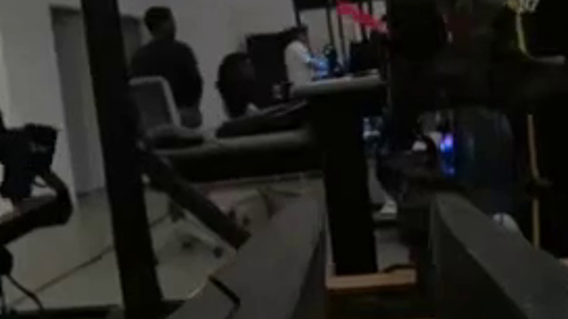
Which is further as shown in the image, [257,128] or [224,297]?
[257,128]

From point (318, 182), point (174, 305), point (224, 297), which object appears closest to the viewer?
point (224, 297)

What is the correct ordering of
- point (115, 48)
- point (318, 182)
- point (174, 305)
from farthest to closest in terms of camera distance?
point (318, 182), point (174, 305), point (115, 48)

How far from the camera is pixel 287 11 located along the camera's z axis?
17.227 feet

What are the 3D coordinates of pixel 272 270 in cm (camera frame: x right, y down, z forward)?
(-0.1, 1.2, 7.9)

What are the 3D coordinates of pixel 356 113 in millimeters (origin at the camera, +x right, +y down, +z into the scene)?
(119, -76, 1112)

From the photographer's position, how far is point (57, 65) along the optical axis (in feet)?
18.218

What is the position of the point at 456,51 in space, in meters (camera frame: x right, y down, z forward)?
(0.175, -0.111, 0.679)

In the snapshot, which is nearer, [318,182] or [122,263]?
[122,263]

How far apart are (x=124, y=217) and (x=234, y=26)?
4.576 metres

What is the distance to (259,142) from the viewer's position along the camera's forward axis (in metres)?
1.176

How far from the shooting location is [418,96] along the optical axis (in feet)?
2.366

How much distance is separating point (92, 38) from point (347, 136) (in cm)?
48.2

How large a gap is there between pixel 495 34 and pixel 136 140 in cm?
42.6

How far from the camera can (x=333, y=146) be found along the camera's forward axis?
3.661 feet

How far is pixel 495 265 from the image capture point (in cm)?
7.8

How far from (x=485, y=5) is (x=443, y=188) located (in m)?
0.204

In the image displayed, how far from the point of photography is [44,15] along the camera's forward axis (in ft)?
17.888

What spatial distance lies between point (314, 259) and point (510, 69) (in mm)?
633

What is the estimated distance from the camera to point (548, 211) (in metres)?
1.458

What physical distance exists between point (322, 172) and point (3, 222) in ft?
1.679

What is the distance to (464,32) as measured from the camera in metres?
0.709
